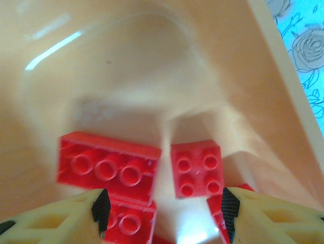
Question: depth from camera for the small square red brick near (x=196, y=168)
A: 2.3 in
B: 1.1 in
C: 4.9 in
D: 10.2 in
Answer: C: 4.9 in

Question: is the small square red brick near (x=196, y=168) thinner than 0.6 in across
A: No
B: Yes
Answer: A: No

